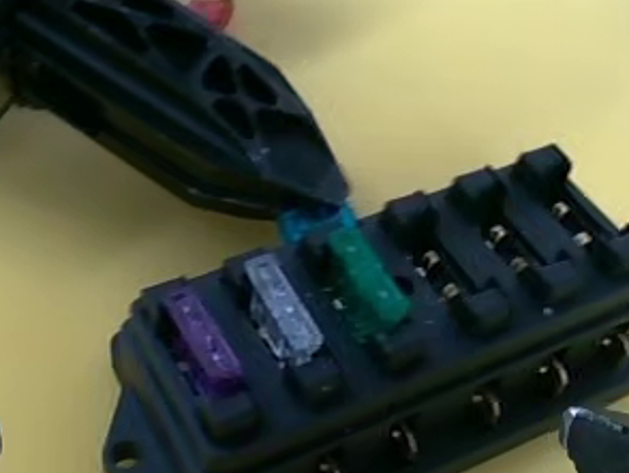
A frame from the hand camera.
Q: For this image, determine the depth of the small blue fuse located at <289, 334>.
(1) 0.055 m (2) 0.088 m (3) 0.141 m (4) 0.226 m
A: 3
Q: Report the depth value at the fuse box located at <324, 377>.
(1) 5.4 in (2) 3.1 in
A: 1
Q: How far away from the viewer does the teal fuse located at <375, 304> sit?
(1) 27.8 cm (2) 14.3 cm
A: 2
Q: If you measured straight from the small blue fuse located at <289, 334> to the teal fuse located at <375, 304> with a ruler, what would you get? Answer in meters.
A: 0.016 m.
